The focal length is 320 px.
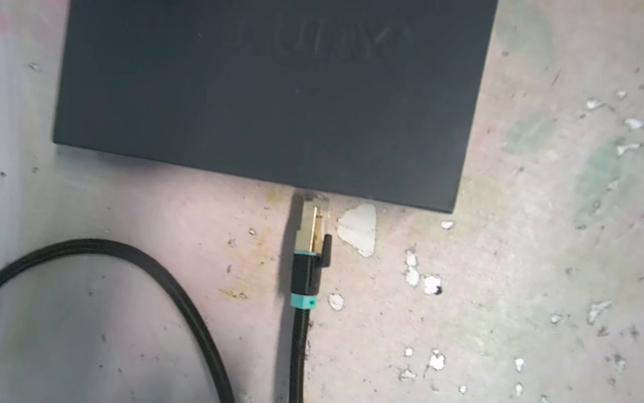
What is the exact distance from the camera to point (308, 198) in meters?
0.137

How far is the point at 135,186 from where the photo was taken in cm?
14.5

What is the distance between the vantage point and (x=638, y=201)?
14.8 cm

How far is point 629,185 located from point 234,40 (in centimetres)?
16.1

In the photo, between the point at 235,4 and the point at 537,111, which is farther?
the point at 537,111

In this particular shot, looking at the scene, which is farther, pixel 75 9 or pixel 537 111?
pixel 537 111

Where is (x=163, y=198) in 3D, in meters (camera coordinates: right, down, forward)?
(-0.076, -0.001, 0.144)

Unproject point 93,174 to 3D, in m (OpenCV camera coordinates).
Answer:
(-0.112, -0.013, 0.145)

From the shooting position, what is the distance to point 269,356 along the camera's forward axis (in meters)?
0.138

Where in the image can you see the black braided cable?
(299, 359)

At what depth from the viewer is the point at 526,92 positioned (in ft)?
0.495

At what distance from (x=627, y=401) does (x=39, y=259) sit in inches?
10.51

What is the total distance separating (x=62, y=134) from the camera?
0.121 metres

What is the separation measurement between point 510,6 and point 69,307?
0.765ft

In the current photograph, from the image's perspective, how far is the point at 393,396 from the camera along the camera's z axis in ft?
0.453

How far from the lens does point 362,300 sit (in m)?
0.142

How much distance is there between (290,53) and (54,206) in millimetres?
133

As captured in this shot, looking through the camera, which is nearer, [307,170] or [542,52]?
[307,170]
